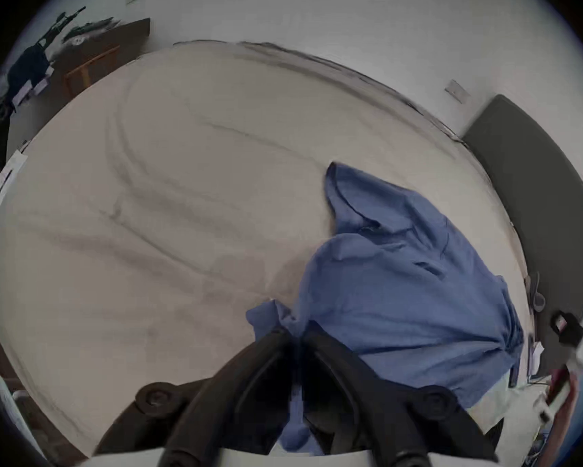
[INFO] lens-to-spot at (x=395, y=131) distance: 440 mm
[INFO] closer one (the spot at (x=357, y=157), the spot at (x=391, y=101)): the spot at (x=357, y=157)
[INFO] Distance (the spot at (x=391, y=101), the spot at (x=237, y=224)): 843 mm
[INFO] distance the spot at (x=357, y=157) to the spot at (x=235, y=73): 437 mm
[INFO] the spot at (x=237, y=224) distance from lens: 200 mm
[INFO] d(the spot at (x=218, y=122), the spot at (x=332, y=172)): 209 mm
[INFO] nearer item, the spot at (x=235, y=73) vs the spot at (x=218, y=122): the spot at (x=218, y=122)
